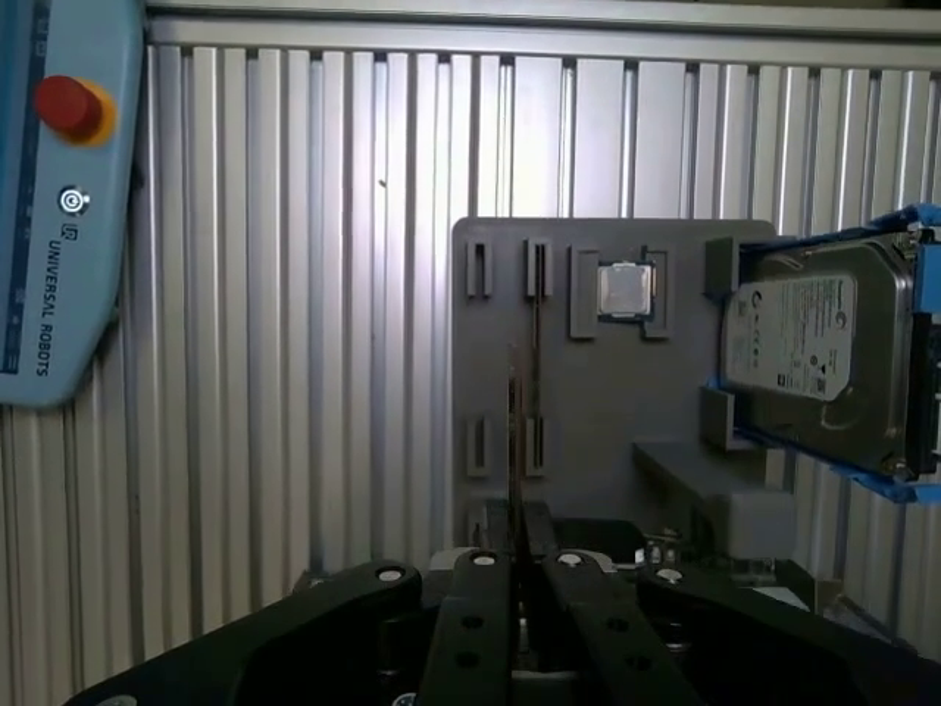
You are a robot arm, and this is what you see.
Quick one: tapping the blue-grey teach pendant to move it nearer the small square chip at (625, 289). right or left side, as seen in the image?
left
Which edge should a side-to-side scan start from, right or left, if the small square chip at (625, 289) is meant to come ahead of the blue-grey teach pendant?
right
